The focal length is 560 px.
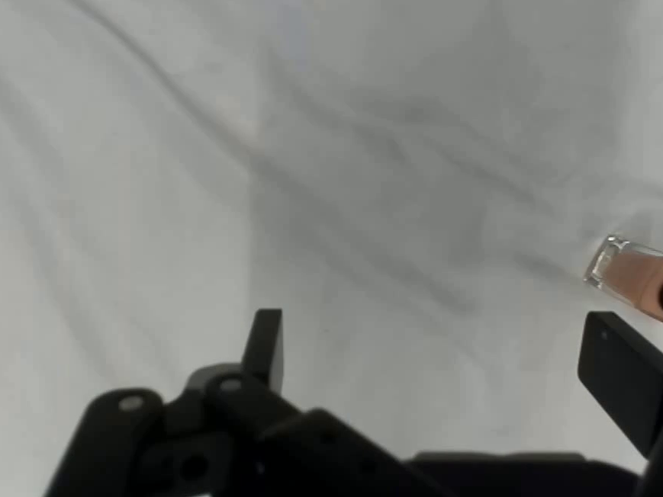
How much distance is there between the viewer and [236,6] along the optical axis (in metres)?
0.234

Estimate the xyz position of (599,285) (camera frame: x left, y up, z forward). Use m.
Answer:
(-0.129, -0.018, 0.271)

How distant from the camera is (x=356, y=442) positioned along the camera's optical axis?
90mm

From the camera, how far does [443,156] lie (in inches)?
10.12

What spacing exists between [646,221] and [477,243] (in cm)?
8.4

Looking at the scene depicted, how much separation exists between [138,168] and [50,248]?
5.4 cm

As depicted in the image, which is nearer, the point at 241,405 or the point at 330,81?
the point at 241,405

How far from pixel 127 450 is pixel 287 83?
7.25 inches

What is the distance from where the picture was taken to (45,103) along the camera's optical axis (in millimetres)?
237

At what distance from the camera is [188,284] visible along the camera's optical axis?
261 millimetres

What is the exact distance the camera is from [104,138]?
24.2 centimetres

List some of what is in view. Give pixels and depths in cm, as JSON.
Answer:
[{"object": "peach-coloured bottle", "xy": [635, 277], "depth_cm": 24.9}]

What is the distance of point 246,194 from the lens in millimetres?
253

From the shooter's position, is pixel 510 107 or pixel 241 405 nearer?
pixel 241 405

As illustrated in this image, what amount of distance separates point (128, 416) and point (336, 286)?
170 mm

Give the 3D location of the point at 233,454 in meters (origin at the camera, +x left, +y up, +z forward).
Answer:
(0.020, -0.041, 0.112)

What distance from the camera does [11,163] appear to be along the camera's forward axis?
0.241 metres

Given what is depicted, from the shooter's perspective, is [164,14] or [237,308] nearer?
[164,14]
